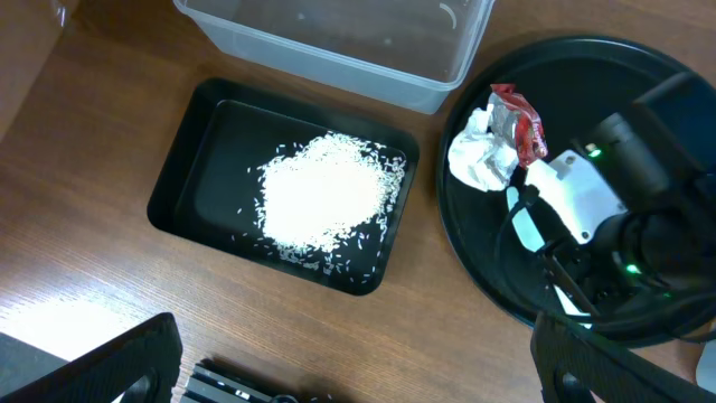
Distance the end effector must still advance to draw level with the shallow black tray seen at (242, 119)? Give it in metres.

0.378 metres

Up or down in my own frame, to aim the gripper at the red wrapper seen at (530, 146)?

down

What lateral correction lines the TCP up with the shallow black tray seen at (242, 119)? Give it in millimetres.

145 millimetres to the left

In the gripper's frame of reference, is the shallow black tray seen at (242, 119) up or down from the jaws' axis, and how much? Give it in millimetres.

34 millimetres down

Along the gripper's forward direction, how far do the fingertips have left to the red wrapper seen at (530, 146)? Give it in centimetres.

31.2 centimetres

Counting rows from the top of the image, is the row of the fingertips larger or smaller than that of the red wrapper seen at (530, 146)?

larger

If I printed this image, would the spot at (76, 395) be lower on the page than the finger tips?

yes

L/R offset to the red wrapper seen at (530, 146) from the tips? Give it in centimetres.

18.8 centimetres to the right

